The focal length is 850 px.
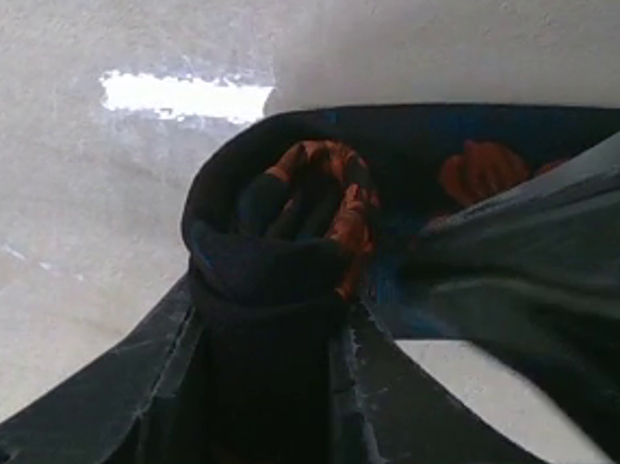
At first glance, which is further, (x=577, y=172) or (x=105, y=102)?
(x=105, y=102)

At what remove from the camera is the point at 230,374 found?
0.376 feet

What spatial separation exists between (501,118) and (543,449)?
0.286 ft

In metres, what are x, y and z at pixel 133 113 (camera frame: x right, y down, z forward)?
(-0.040, -0.027, 0.191)

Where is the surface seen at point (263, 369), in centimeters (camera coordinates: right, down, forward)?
(-0.6, 1.8, 11.4)

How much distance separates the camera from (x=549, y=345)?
12.5cm

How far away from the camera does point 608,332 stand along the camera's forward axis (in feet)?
0.37

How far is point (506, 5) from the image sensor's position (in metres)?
0.17

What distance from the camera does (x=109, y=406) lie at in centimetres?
9.0

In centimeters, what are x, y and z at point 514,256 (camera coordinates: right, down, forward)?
(2.8, 0.3, 11.7)

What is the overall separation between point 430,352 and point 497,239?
86 millimetres

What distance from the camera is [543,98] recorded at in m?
0.18

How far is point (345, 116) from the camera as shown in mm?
177

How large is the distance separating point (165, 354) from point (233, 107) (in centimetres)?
9.1

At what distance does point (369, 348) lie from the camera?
0.11 meters

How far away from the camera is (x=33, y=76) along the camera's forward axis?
0.624 feet

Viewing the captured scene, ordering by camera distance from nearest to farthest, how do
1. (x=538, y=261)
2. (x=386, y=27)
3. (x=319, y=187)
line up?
(x=538, y=261)
(x=319, y=187)
(x=386, y=27)

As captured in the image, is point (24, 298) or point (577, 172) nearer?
point (577, 172)

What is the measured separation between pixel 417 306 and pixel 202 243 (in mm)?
48

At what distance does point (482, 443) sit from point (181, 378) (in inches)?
1.45

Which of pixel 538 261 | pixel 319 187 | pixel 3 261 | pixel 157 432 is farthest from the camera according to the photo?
pixel 3 261

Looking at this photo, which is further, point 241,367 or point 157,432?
point 241,367

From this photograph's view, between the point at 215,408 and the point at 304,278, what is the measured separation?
2.1 centimetres
